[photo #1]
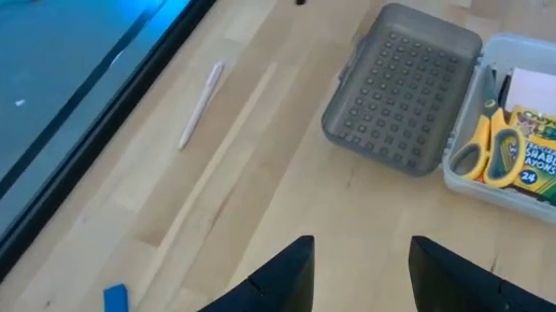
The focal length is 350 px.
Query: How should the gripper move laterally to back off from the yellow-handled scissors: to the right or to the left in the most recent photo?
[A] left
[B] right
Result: A
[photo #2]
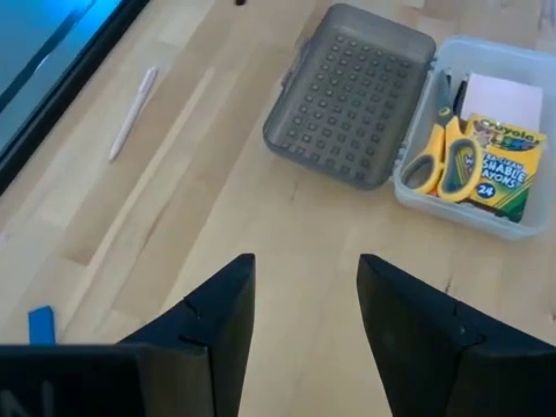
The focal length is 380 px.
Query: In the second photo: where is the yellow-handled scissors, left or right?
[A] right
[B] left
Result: A
